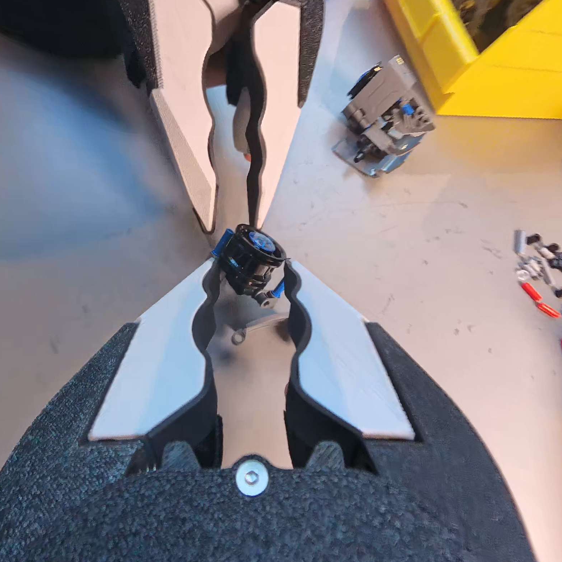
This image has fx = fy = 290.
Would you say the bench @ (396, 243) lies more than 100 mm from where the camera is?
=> Yep.
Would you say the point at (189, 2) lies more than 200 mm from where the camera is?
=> Nope.
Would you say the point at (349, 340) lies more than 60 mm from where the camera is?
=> Yep.
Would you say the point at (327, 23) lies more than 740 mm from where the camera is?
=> Nope.
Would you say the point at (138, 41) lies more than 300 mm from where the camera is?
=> Nope.
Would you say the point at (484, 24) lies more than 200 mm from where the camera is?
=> Yep.
